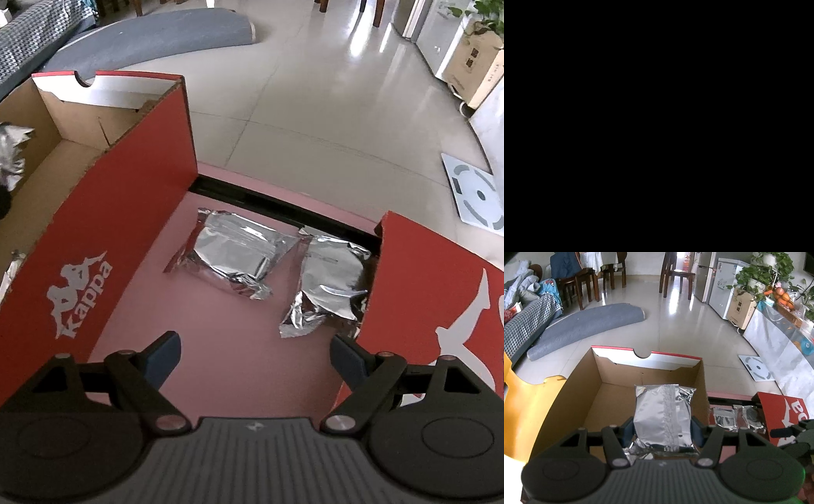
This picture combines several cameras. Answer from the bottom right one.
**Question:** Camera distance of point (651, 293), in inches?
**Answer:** About 72.3in

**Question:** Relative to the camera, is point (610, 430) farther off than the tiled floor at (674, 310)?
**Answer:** Nope

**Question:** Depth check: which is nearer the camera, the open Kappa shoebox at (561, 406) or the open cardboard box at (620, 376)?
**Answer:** The open Kappa shoebox

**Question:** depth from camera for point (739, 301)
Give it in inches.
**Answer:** About 41.7in

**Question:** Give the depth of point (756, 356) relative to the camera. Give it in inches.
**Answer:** About 38.7in

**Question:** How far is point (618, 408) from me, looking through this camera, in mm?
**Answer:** About 318mm

